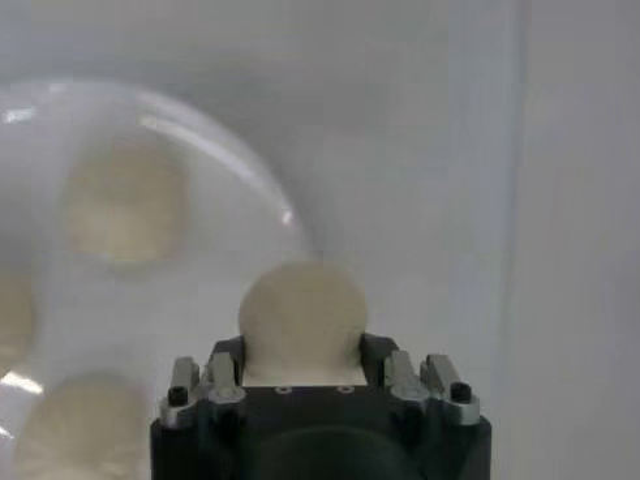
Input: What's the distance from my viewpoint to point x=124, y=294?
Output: 30.3 centimeters
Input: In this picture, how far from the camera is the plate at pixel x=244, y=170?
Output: 32.0 centimeters
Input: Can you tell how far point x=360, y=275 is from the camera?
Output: 38.9 centimeters
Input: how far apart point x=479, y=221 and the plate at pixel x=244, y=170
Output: 25.0 centimeters
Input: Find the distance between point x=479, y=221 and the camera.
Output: 44.3 centimeters
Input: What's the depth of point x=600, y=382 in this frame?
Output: 48.2 centimeters
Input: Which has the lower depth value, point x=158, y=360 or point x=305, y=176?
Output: Point x=158, y=360
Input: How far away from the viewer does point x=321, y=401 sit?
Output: 15.4 centimeters
